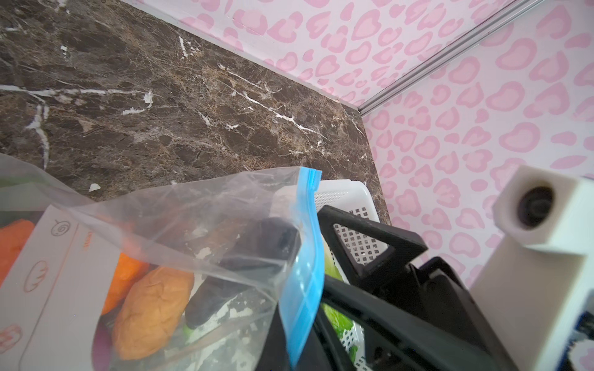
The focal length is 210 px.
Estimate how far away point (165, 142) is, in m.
0.309
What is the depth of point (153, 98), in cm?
31.6
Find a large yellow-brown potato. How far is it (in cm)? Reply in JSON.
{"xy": [157, 298], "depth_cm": 18.4}
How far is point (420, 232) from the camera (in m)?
0.708
